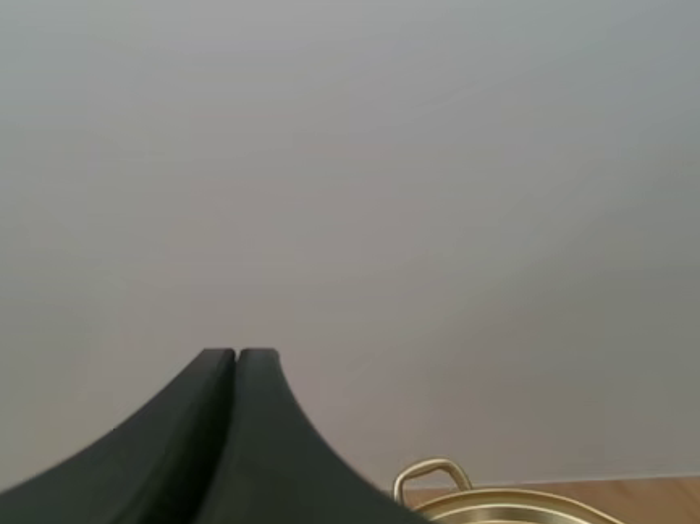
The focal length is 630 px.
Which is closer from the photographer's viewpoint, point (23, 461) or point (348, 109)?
point (348, 109)

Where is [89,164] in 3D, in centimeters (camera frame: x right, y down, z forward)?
(-20.4, -7.6, 47.4)

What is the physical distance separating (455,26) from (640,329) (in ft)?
0.91

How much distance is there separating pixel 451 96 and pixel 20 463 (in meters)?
0.49

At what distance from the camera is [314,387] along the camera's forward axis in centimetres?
53.5

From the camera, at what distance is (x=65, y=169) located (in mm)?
475

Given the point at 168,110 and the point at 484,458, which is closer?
the point at 168,110

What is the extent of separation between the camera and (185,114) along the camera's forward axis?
1.521 ft

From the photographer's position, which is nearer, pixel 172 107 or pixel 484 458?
pixel 172 107

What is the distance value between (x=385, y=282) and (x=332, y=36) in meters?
0.19

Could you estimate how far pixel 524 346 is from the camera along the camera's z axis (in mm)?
525

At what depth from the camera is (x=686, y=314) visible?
516 mm

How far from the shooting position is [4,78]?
17.84 inches

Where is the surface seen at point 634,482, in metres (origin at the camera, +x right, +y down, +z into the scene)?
(0.236, 0.183, 0.559)

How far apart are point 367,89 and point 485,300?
0.19 metres

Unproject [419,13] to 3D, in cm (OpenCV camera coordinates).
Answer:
(4.9, -17.8, 44.4)

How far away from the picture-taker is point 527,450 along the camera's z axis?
1.809 feet

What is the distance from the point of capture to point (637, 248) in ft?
1.64

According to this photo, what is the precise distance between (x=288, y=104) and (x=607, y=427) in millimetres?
369

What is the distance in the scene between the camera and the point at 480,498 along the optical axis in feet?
1.42

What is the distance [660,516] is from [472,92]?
1.184ft
